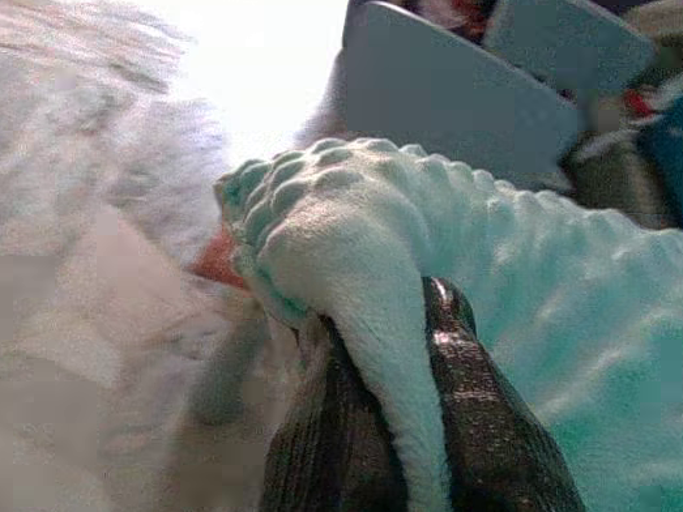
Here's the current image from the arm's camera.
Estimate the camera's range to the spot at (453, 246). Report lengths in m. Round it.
It's about 0.12 metres away.

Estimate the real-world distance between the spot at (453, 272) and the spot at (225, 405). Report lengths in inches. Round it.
Roughly 31 inches in a straight line.

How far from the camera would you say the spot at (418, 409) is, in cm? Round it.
Looks like 6 centimetres.

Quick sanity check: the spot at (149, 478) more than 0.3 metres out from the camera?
Yes.

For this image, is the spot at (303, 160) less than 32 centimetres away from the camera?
Yes.

